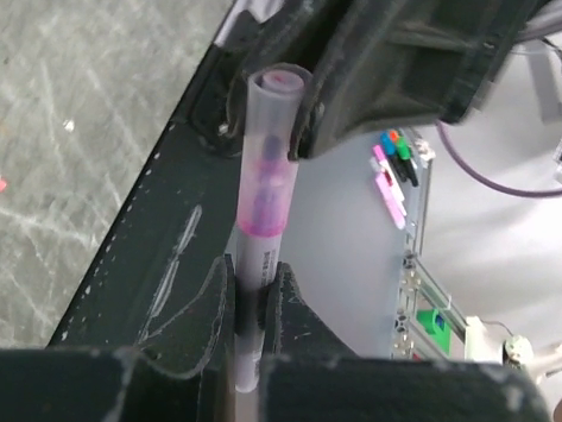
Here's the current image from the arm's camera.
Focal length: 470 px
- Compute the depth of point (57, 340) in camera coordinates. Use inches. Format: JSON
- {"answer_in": 13.5}
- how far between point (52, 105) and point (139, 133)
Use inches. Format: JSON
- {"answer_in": 3.2}
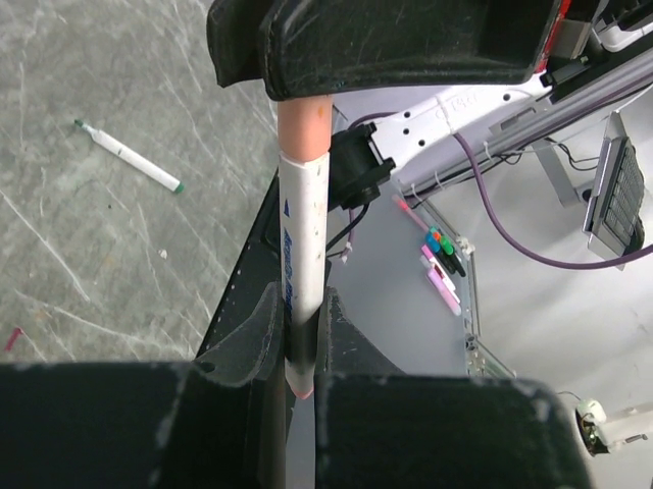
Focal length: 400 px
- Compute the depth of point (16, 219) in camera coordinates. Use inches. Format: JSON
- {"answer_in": 11.9}
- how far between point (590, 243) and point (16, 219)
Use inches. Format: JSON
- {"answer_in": 25.7}
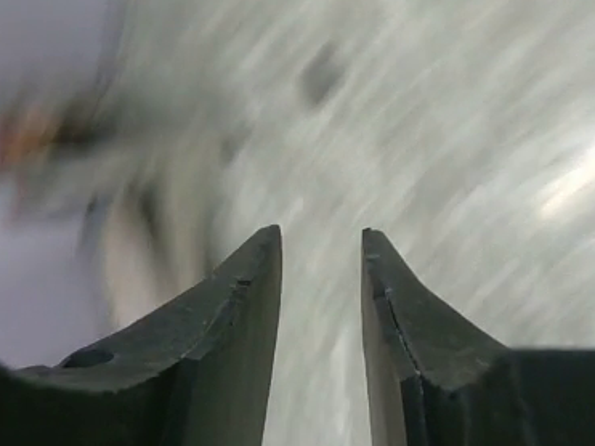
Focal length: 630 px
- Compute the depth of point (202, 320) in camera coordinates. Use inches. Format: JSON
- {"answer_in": 3.7}
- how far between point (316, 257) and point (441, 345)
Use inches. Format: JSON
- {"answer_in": 18.4}
